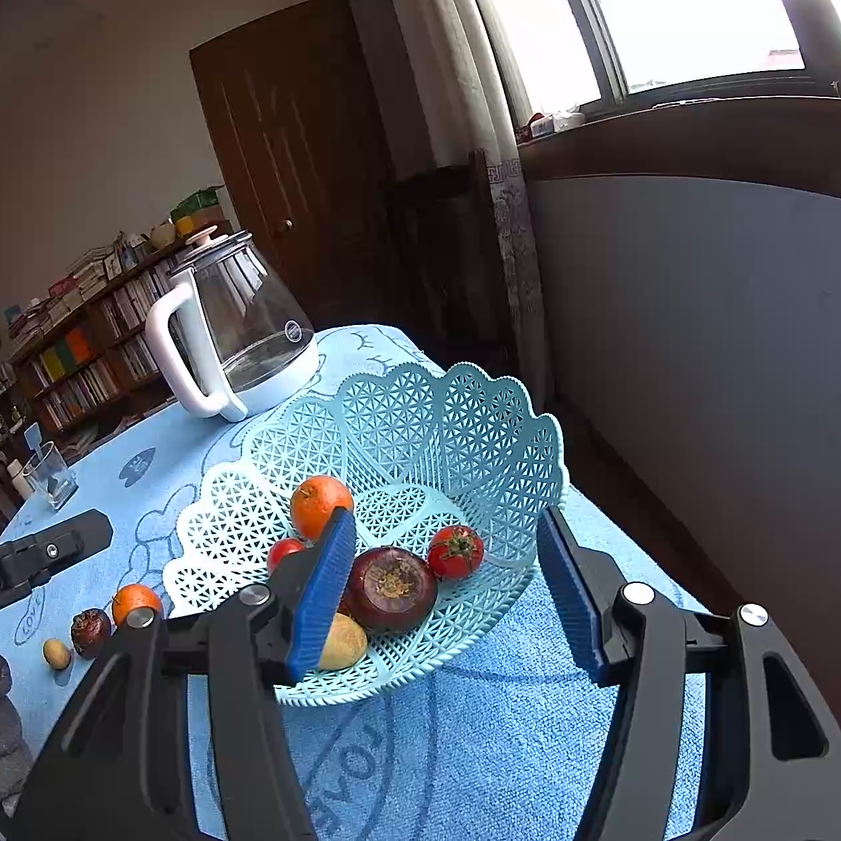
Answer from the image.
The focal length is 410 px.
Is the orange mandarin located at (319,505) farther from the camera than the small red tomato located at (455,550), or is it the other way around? Looks like the orange mandarin.
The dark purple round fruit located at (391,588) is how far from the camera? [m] About 0.16 m.
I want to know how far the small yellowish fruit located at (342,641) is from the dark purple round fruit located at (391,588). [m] Looks like 0.03 m.
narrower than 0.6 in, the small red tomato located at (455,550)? No.
